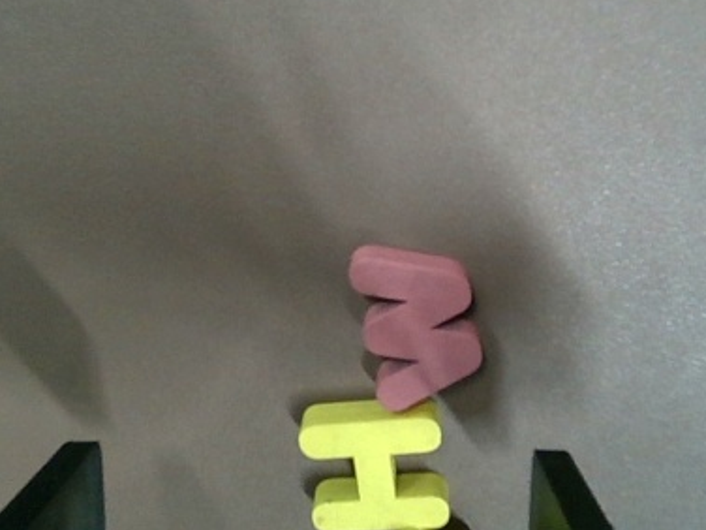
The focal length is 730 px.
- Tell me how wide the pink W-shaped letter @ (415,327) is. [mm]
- Somewhere near 22mm.
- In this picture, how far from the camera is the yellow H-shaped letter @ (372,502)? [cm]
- Approximately 16.3cm.
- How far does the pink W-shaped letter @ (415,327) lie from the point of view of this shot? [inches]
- It's about 5.8in away.
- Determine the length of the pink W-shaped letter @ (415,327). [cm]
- Around 3.1cm, longest side.
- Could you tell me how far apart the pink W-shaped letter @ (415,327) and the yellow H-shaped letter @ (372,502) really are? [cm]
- Roughly 4.5cm.
